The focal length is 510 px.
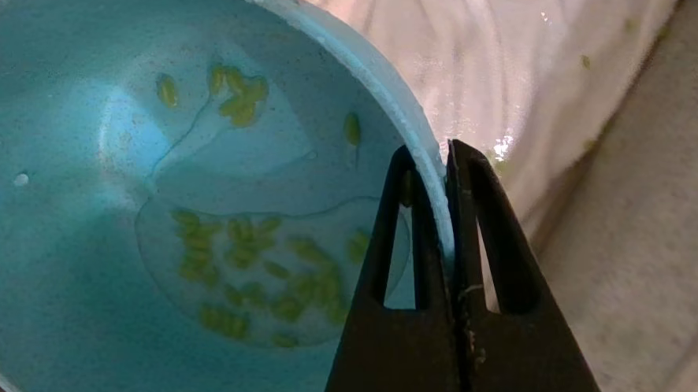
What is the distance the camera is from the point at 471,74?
36.3 centimetres

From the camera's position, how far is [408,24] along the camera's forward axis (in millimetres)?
363

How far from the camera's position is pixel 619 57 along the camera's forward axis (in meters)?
0.344

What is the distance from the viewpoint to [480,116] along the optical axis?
14.35 inches

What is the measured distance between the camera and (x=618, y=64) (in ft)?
1.131

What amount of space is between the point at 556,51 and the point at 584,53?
2.0cm

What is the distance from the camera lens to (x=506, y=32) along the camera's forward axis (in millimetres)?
359

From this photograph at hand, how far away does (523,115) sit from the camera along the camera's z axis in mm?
361

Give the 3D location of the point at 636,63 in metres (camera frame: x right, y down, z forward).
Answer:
(0.205, -0.095, 0.342)

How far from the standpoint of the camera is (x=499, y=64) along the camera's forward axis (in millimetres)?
361

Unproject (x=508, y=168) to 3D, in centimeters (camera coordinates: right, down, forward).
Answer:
(11.8, -2.0, 36.4)
